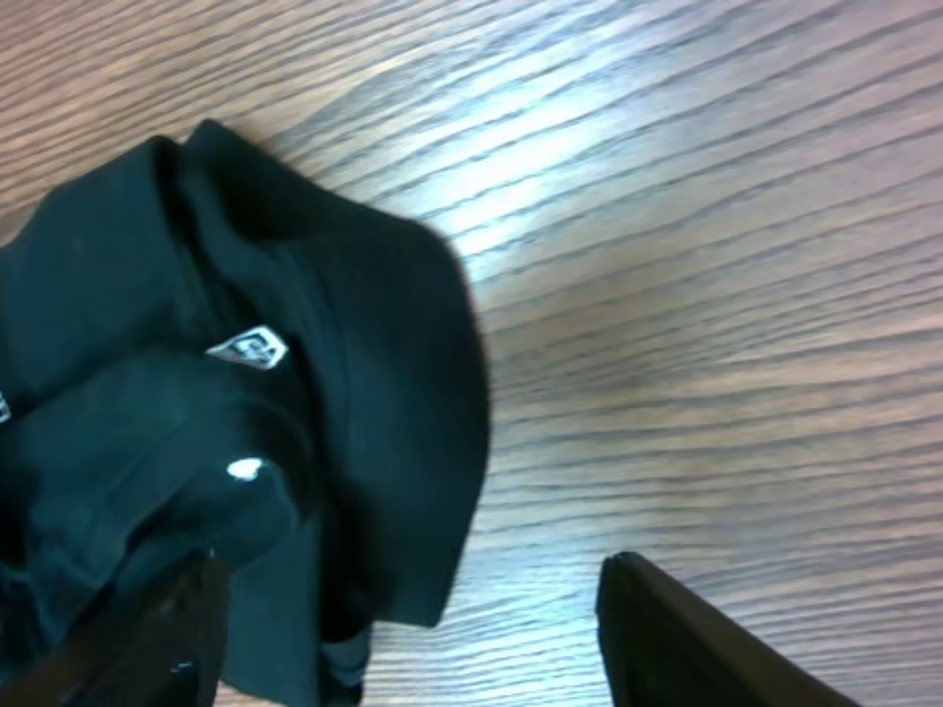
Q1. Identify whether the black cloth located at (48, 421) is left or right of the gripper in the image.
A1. left

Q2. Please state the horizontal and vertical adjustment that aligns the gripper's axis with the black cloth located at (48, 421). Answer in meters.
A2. 0.127 to the left, then 0.043 down

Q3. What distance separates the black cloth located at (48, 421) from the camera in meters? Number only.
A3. 0.221

